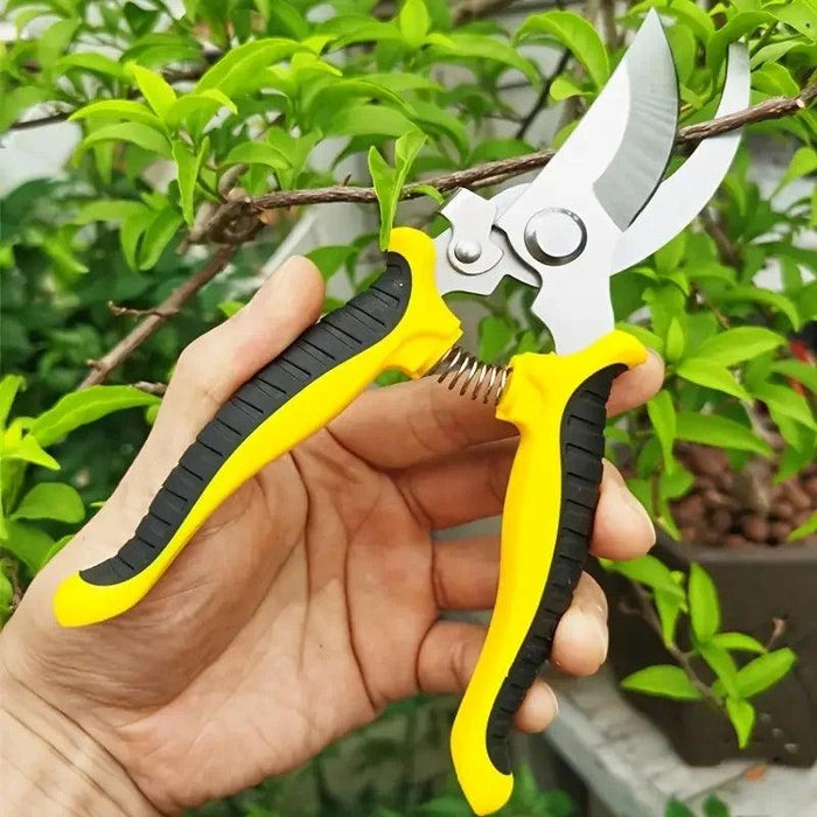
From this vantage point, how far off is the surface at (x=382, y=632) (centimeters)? Approximately 41.0 centimeters.
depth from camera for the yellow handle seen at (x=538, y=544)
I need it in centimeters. That's 31.7 centimeters.
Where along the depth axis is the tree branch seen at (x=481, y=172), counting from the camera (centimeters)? The depth is 33.1 centimeters.
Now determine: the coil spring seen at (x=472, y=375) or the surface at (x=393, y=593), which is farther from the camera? The surface at (x=393, y=593) is farther.
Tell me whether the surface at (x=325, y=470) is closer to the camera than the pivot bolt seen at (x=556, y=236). no
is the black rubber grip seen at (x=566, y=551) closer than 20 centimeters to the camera no
